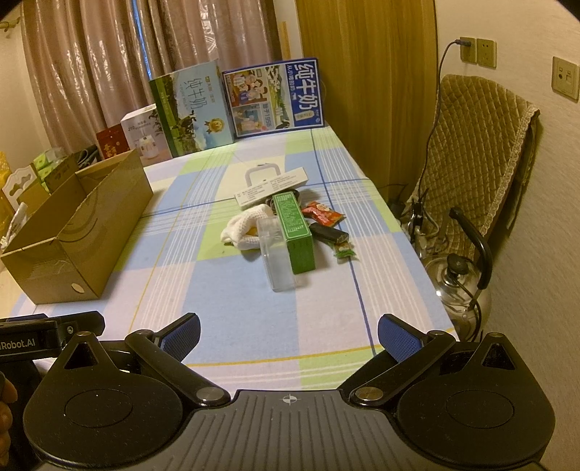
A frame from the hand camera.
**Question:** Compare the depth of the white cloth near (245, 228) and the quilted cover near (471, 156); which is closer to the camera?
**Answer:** The white cloth.

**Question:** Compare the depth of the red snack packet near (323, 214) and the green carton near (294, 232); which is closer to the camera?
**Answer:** The green carton.

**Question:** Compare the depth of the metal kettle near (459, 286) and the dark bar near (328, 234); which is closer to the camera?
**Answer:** The dark bar.

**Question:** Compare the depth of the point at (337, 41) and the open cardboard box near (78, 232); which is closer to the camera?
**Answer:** The open cardboard box near (78, 232).

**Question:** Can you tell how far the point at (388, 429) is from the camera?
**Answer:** 4.4cm.

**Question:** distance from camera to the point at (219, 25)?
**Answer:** 114.9cm.

